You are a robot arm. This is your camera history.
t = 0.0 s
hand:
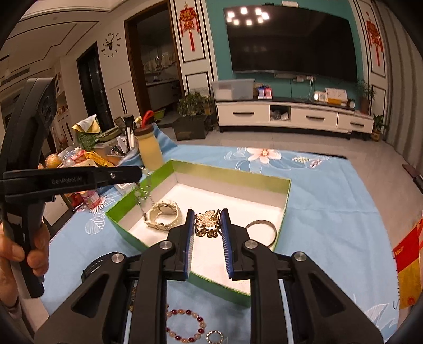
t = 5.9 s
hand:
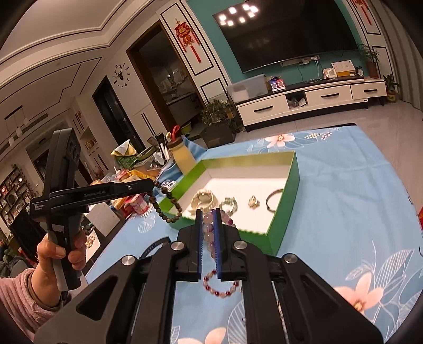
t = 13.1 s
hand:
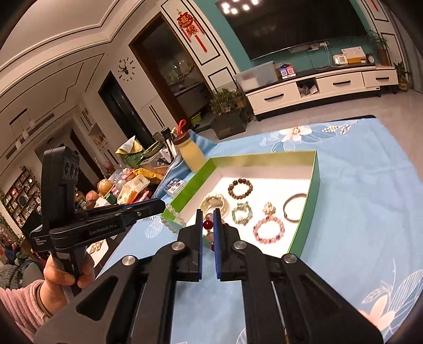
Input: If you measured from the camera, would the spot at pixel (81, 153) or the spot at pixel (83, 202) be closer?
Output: the spot at pixel (83, 202)
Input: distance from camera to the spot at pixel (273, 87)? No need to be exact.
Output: 5 ft
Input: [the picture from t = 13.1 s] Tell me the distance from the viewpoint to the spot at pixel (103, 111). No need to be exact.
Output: 10 ft
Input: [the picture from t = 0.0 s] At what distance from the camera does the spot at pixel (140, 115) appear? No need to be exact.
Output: 8 ft
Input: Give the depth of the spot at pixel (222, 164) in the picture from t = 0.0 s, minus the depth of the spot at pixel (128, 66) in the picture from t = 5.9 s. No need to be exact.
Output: -6 ft
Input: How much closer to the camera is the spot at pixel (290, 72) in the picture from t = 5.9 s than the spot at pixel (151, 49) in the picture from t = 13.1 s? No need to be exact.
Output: 4 ft
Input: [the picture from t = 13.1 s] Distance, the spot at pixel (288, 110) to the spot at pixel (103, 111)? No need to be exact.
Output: 13 ft
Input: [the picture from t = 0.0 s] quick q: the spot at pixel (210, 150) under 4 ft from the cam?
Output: yes
